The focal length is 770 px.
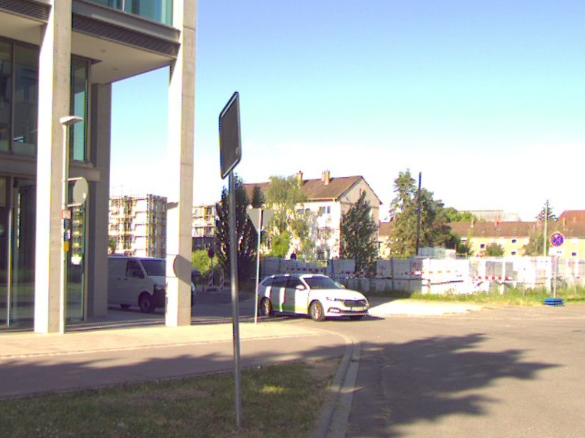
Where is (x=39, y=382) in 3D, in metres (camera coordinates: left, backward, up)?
(3.39, -9.90, -2.13)

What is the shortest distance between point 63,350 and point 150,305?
1234cm

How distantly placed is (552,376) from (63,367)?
23.8 ft

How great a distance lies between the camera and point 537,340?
18.1 metres

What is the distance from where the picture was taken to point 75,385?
957 centimetres

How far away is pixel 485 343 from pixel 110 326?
8496mm

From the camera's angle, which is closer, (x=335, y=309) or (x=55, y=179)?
(x=55, y=179)

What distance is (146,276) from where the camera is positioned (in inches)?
1008

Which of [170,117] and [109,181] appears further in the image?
[109,181]

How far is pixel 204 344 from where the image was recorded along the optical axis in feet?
50.6

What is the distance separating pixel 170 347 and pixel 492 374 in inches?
227

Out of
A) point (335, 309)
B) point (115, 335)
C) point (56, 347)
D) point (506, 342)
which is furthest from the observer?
point (335, 309)

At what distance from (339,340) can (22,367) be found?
8.18 m

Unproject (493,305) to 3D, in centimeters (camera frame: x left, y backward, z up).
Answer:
(-751, -3129, -323)

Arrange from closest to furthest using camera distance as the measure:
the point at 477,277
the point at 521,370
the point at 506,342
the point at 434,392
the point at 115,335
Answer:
1. the point at 434,392
2. the point at 521,370
3. the point at 115,335
4. the point at 506,342
5. the point at 477,277

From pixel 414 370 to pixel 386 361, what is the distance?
130 centimetres

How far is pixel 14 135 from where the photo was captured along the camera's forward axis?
58.9ft

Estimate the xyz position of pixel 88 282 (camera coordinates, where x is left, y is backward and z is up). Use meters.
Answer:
(5.37, -19.79, -1.61)

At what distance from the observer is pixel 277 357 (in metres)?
13.8

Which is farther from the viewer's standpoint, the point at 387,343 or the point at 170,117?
the point at 170,117

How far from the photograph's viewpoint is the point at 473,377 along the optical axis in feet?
38.5

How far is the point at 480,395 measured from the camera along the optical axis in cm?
1011

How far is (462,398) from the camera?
9772 mm
